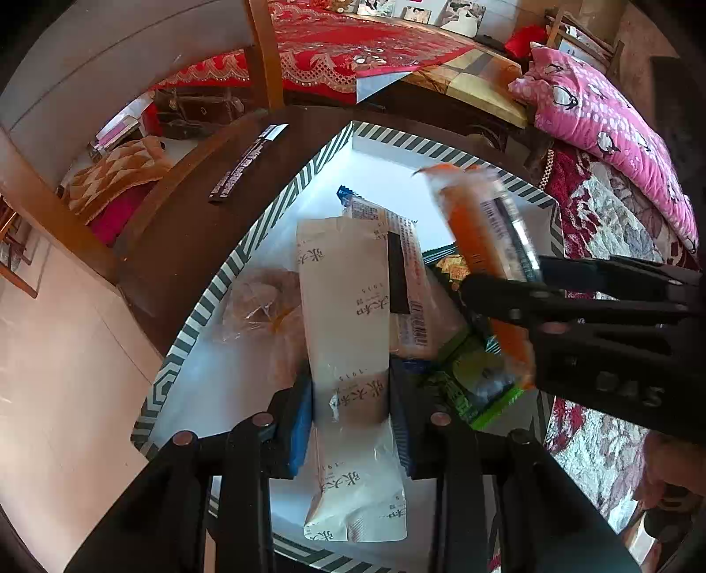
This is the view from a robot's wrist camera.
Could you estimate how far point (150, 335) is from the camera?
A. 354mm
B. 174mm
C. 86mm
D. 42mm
B
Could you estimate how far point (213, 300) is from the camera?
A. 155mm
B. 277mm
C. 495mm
A
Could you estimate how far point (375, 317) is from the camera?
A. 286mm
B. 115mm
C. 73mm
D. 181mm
B
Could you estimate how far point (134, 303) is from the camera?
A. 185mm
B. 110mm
A
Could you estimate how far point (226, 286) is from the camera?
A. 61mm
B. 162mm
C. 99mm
B
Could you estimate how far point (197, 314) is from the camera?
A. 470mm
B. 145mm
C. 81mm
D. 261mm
B
